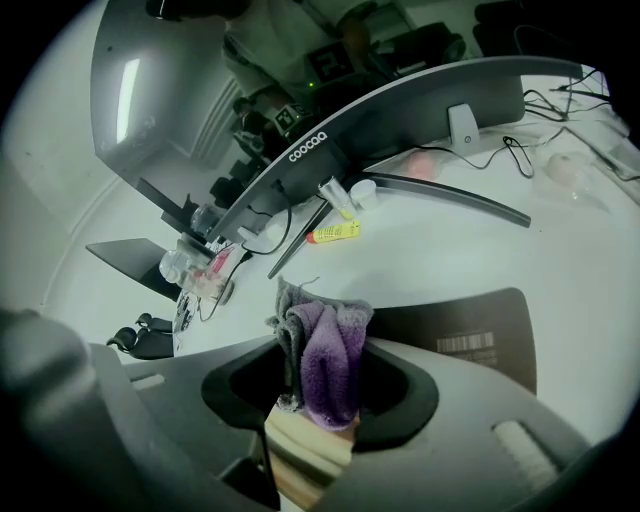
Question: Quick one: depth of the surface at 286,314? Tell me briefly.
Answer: 3.7 inches or so.

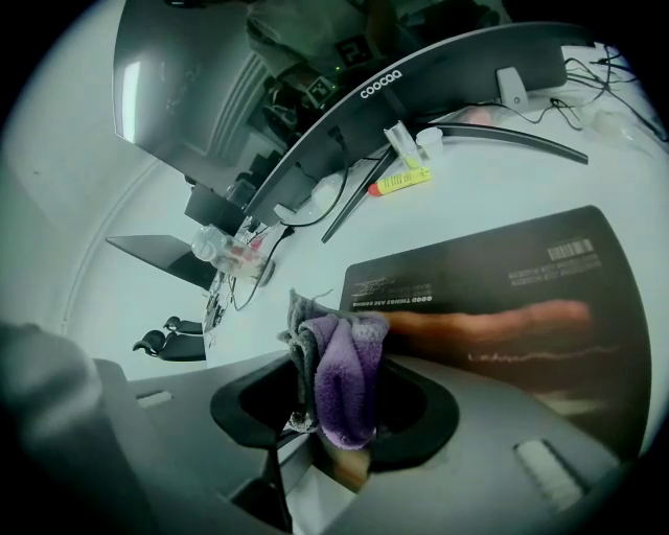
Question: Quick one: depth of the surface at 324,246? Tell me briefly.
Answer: 9.5 inches or so.

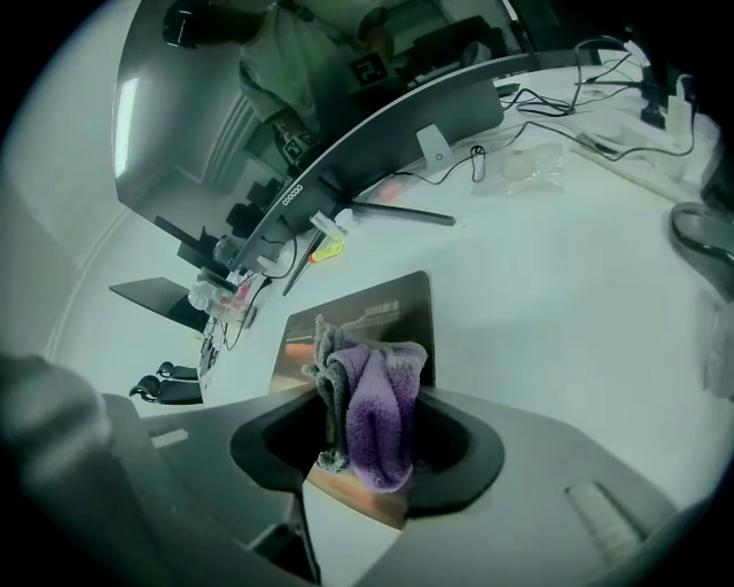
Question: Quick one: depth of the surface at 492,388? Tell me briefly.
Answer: 3.2 inches or so.

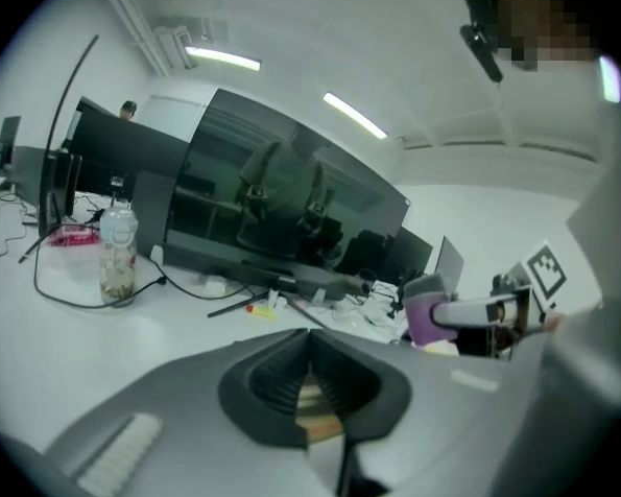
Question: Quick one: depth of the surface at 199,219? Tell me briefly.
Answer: 11.3 inches or so.

